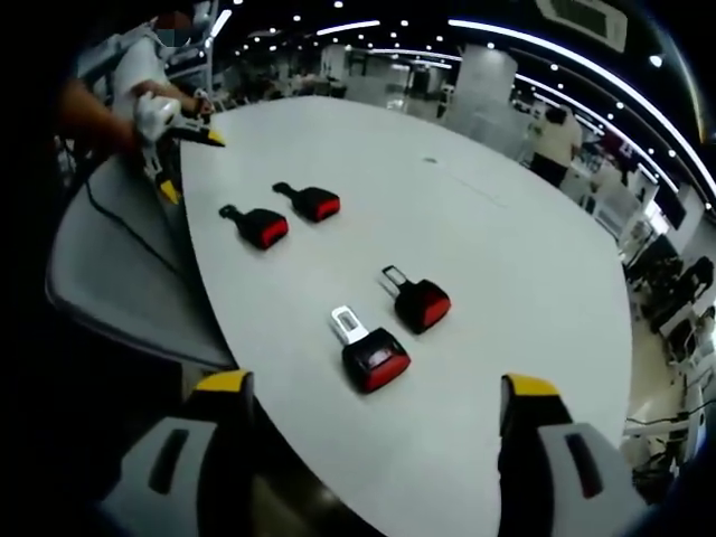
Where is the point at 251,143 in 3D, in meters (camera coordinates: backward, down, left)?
(-0.602, -0.411, 0.360)

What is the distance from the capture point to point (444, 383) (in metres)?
0.21

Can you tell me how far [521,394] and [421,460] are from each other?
13.9cm

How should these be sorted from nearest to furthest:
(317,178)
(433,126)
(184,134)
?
(184,134) → (317,178) → (433,126)

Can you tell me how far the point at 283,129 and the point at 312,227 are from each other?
2.119 feet

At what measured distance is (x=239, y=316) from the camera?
0.23 meters

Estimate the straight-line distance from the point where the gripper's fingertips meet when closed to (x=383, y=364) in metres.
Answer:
0.07

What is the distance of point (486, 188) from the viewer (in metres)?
0.54

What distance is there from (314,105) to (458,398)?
1.54 m

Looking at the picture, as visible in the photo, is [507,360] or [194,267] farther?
[194,267]

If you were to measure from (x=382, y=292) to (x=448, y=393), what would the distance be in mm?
135

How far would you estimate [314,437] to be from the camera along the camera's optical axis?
0.529ft

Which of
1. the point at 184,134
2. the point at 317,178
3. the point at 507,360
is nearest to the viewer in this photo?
the point at 507,360

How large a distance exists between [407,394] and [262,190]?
41.0cm

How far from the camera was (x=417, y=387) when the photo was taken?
0.20 meters

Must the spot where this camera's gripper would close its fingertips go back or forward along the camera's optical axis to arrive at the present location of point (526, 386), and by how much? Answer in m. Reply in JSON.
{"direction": "back", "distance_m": 0.047}

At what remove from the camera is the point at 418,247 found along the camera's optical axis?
33.4 centimetres

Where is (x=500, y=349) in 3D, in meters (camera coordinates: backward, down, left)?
(-0.235, 0.089, -0.159)

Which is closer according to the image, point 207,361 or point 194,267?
point 207,361

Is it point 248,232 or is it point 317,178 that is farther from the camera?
point 317,178

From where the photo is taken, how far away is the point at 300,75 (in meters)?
3.63

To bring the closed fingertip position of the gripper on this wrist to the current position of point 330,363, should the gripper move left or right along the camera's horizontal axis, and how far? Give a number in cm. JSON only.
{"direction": "left", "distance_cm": 3.7}

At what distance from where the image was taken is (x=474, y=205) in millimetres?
452

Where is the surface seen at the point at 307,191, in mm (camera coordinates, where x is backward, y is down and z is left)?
(-354, -131, 93)

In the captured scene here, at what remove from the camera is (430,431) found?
17.4cm

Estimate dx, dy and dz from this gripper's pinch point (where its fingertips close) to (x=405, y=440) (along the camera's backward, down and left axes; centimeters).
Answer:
(-4.2, 8.4, -3.1)

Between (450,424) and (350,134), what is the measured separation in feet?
2.66
